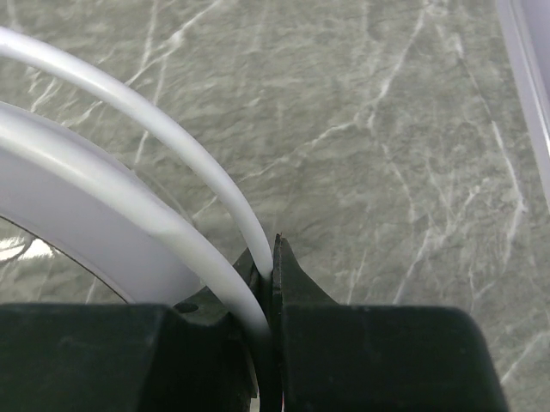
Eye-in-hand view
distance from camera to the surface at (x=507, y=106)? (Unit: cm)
37.3 cm
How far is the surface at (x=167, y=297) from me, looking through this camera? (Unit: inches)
3.6 in
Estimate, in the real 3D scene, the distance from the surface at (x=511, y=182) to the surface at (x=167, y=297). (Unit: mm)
387 mm
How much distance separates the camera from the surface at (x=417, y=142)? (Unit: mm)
353 mm
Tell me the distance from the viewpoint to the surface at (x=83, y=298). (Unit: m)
0.295 m
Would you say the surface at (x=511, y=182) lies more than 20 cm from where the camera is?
yes
